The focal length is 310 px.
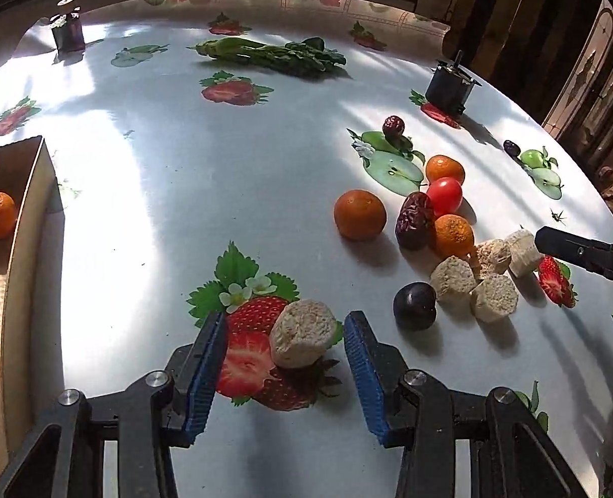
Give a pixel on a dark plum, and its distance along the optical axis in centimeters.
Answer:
(415, 305), 15.2 centimeters

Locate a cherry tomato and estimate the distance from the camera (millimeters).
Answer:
(444, 197), 207 millimeters

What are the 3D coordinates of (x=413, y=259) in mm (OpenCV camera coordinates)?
(71, 7, 195)

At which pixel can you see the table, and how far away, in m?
[147,181], 0.187 m

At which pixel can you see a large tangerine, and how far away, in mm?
(360,214), 178 mm

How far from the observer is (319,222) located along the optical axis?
0.643 feet

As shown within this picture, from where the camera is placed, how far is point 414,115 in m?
0.327

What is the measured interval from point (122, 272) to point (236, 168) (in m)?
0.107

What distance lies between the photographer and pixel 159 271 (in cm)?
15.3

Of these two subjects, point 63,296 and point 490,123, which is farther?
point 490,123

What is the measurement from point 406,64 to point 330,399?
541 mm

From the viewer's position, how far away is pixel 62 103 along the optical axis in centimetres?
22.7

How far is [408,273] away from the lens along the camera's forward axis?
18.8cm

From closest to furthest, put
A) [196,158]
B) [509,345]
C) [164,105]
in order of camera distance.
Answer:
[509,345]
[196,158]
[164,105]

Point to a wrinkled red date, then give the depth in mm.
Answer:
(414, 221), 184 mm

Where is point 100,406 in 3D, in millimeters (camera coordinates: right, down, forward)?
(-54, 43, 61)

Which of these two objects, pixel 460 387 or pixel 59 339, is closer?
pixel 59 339

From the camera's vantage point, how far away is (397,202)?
224 mm

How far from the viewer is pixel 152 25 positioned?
1.271ft

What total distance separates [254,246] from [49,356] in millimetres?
132

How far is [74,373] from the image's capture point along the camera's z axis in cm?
11.0

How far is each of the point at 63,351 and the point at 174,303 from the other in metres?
0.067
